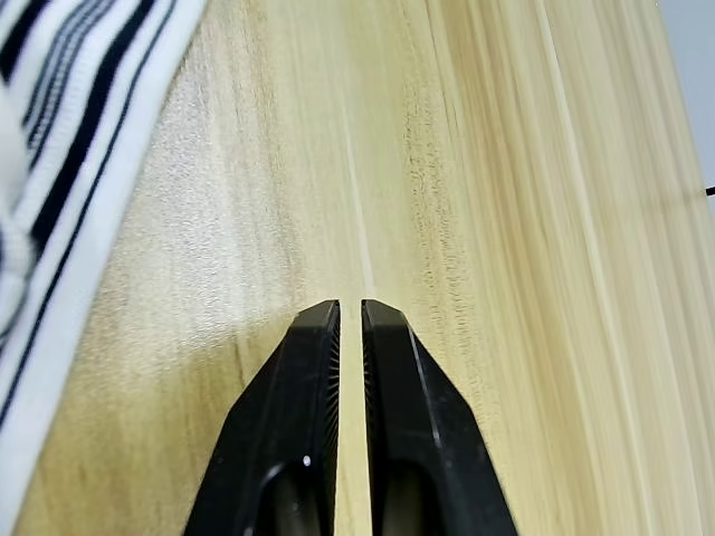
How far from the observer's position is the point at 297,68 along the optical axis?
0.428ft

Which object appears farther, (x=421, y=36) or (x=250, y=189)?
(x=421, y=36)

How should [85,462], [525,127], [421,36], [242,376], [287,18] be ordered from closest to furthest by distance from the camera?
[85,462]
[242,376]
[287,18]
[421,36]
[525,127]

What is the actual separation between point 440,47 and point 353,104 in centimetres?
8.0

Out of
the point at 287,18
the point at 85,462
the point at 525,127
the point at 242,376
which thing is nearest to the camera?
the point at 85,462

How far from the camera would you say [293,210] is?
12.2 cm

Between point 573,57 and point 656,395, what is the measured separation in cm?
28.9

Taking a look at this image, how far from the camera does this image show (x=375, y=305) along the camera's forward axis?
10.1cm

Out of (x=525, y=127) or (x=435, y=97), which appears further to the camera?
(x=525, y=127)

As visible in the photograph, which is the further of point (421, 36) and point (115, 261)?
point (421, 36)

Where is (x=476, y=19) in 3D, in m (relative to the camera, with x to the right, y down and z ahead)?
(0.073, -0.164, 0.207)

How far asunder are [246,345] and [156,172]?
5.6cm

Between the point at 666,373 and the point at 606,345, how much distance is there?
12.3 cm

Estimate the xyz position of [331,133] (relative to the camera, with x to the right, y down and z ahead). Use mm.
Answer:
(-10, -62, 136)

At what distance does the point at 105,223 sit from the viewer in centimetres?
8.6

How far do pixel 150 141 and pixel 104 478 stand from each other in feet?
0.29

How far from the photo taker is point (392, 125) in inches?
6.13

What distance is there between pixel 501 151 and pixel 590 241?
106mm

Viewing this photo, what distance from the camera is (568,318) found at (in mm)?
214

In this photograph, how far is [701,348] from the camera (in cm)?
37.7

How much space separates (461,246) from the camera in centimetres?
17.1

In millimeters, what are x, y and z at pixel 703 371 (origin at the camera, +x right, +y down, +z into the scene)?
(386, 93, 372)

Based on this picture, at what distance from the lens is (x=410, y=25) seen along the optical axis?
17.2 cm
